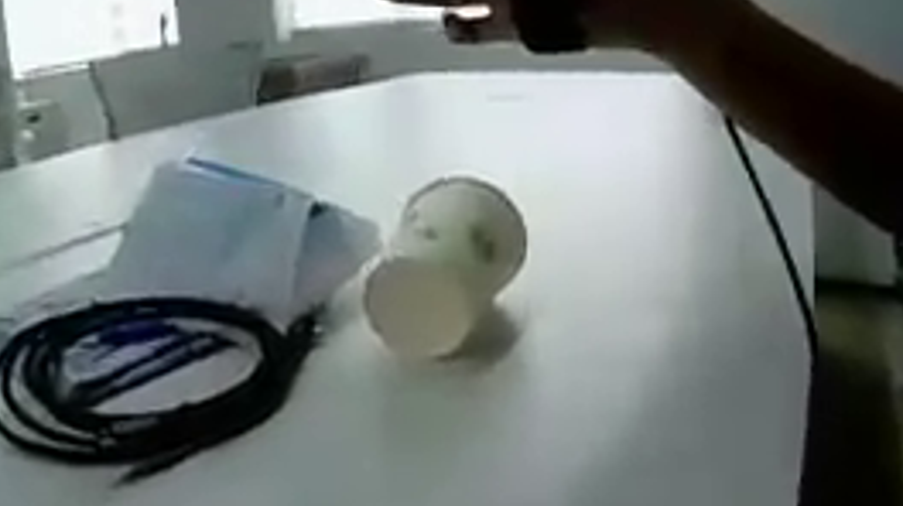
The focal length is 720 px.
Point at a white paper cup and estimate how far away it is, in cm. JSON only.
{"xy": [453, 251], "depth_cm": 33.5}
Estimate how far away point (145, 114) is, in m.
2.039
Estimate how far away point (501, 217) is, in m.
0.359
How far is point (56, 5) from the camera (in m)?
4.511
